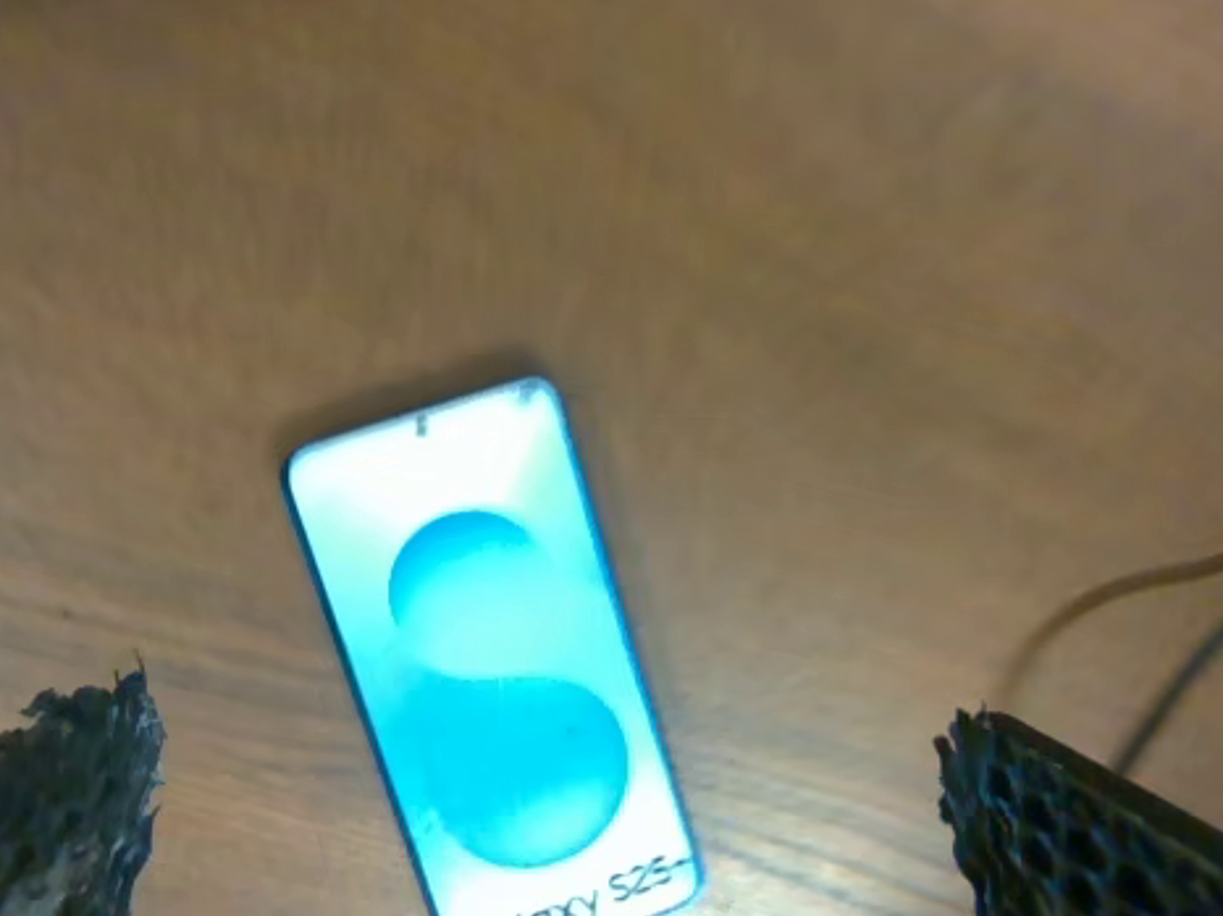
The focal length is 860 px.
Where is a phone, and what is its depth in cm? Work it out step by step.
Pixel: (436, 499)
Edge pixels: (363, 715), (629, 635)
Size in the image = √((629 − 363)² + (715 − 635)²) = 278 px
Physical size ≈ 7.4 cm
Depth = focal length × physical size / size in the image = 860 × 7.4 / 278 = 22.9 cm
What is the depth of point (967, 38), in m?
0.254
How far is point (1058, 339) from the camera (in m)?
0.267
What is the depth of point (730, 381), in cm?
24.5
